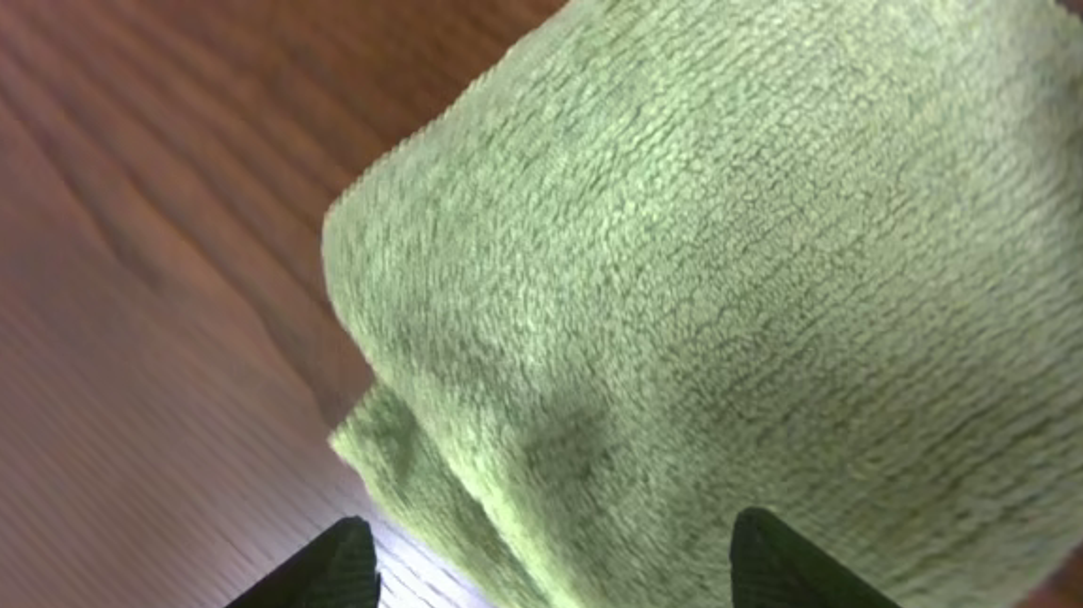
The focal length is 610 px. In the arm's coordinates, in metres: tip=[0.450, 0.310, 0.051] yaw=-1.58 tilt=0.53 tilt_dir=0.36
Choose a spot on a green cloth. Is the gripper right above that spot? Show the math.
Green cloth: pixel (741, 264)
Spot straight below the gripper: (572, 516)
Offset right in the picture ~ 0.035 m
Offset up in the picture ~ 0.052 m
Picture right, in the arm's axes = (cos(yaw), sin(yaw)) = (cos(-1.58), sin(-1.58)) = (-0.009, -1.000)
Picture up, in the arm's axes = (-sin(yaw), cos(yaw)) = (1.000, -0.009)
Move = offset right * picture right + offset up * picture up = 0.035 * (-0.009, -1.000) + 0.052 * (1.000, -0.009) = (0.052, -0.035) m
Goal = tip + move = (0.450, 0.310) + (0.052, -0.035) = (0.502, 0.275) m
Distance to move = sqrt(0.052**2 + (-0.035)**2) = 0.063 m
Lined up (within 0.02 m)? 0.063 >= 0.02, so no
